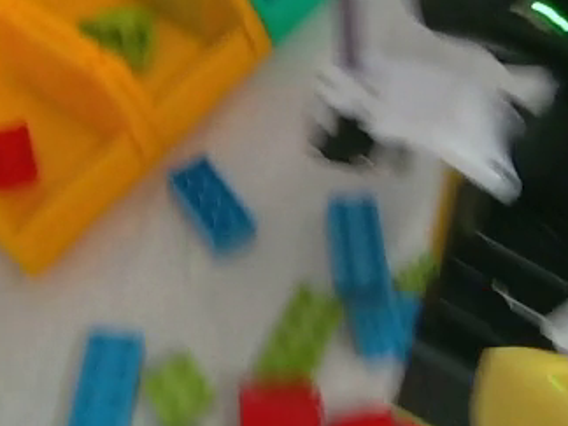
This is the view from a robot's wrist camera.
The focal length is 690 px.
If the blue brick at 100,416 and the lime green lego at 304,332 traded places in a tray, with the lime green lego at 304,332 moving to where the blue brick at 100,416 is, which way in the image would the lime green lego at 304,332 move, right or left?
left
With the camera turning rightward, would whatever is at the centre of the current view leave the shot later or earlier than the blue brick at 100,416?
later
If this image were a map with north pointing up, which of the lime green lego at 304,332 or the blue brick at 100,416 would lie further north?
the lime green lego
